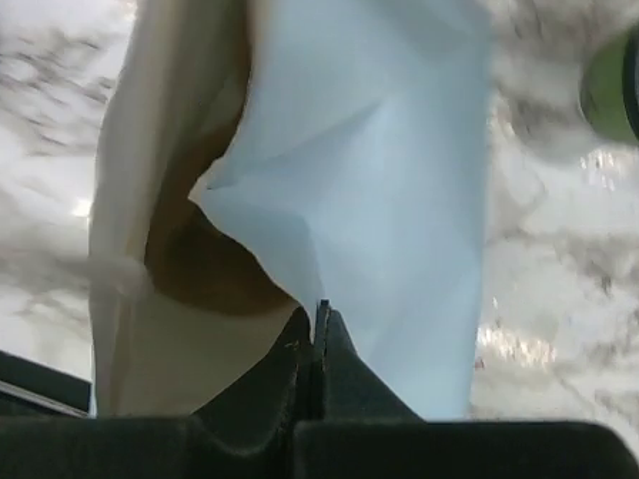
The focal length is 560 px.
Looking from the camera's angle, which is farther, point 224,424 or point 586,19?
point 586,19

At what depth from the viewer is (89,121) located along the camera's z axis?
0.37 meters

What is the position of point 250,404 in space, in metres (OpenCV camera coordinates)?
(-0.011, 0.025, 0.086)

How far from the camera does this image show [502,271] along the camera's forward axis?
354 millimetres

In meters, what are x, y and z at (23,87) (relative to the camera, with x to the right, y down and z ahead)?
(-0.190, -0.097, 0.367)

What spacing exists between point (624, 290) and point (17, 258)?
15.89 inches

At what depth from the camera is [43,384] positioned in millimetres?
407

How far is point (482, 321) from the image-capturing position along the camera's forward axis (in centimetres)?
36.1

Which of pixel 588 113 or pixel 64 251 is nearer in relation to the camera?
pixel 588 113

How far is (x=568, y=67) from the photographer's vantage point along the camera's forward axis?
328 millimetres

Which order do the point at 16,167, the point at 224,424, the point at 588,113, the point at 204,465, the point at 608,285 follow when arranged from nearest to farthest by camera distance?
the point at 204,465 < the point at 224,424 < the point at 588,113 < the point at 608,285 < the point at 16,167

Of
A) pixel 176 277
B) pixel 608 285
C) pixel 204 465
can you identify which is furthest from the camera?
pixel 608 285

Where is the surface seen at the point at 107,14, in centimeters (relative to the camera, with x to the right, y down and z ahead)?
(-13.1, -13.9, 35.2)

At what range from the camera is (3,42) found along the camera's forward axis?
1.190 feet

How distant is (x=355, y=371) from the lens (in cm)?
9.9

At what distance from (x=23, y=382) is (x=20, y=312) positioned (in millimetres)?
54

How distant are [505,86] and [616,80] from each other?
0.09 m

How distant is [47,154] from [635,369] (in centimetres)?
41.1

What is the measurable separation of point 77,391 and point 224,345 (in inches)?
11.24

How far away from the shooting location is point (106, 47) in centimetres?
35.6

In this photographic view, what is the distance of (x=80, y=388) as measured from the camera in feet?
1.32

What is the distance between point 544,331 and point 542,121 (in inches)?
5.27

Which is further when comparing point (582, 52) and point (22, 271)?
point (22, 271)
